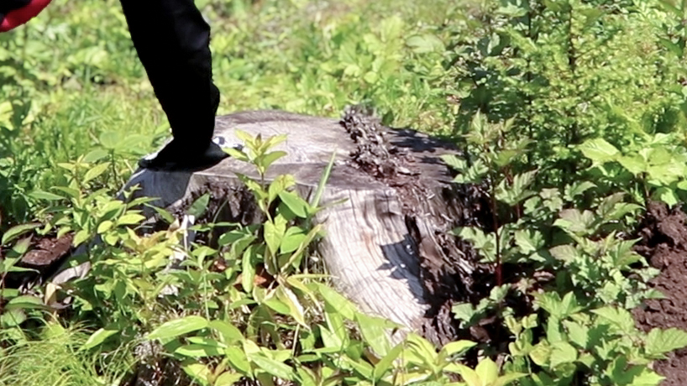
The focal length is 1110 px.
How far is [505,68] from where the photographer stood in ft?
10.7

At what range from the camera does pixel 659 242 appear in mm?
3282

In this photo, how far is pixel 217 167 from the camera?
3318 mm

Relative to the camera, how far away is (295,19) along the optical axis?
627cm

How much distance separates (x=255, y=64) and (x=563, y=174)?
2.58 metres

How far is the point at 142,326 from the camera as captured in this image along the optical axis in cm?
311

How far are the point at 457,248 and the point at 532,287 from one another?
0.25 m

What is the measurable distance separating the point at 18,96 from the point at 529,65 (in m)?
2.34

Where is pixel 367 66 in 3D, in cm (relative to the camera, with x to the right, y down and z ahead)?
(10, -52, 451)

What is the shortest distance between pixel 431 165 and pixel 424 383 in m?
1.00

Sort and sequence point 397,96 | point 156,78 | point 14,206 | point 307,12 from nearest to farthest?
1. point 156,78
2. point 14,206
3. point 397,96
4. point 307,12

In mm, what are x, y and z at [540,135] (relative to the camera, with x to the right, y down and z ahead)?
(545, -162, 3089)

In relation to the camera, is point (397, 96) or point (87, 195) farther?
point (397, 96)

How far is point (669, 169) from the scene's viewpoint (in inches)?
120

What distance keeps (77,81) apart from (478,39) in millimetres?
2325

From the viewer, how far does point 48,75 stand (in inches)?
194

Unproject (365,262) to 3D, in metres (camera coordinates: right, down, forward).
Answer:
(0.06, 0.19, 3.17)

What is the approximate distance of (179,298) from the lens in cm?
312

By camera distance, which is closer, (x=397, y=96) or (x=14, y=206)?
(x=14, y=206)

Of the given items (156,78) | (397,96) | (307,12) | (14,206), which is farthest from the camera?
(307,12)

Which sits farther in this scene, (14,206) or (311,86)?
(311,86)

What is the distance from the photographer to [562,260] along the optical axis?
288cm

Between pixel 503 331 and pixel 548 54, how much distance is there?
772mm
